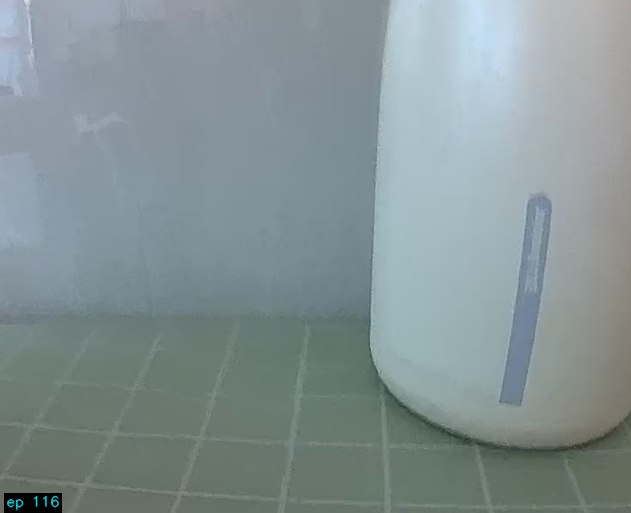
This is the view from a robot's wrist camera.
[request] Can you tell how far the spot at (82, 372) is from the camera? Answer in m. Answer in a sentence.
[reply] That's 0.290 meters.
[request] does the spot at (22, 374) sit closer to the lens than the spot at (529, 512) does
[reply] No.
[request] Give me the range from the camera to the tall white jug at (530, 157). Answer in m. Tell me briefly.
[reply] 0.202 meters from the camera.
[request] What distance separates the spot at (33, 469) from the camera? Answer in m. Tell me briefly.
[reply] Somewhere near 0.219 meters.
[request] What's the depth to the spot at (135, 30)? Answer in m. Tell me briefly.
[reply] 0.320 meters, roughly.
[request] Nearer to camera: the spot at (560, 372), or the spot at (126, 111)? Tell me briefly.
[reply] Should be the spot at (560, 372).
